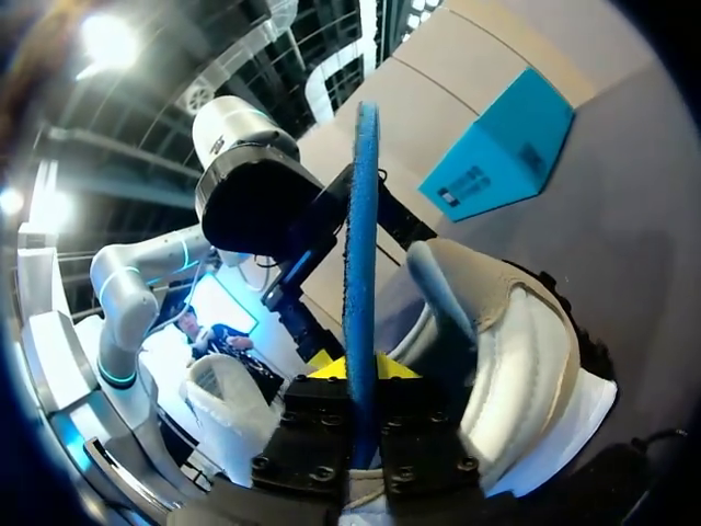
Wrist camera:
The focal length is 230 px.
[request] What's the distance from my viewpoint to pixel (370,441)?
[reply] About 2.8 inches.
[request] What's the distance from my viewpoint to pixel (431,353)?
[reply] About 4.3 inches.
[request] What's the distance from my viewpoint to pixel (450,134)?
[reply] About 60.3 inches.
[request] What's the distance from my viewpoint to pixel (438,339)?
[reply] About 4.2 inches.
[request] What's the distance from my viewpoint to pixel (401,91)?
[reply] About 58.1 inches.
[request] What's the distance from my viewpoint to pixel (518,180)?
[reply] About 10.8 inches.
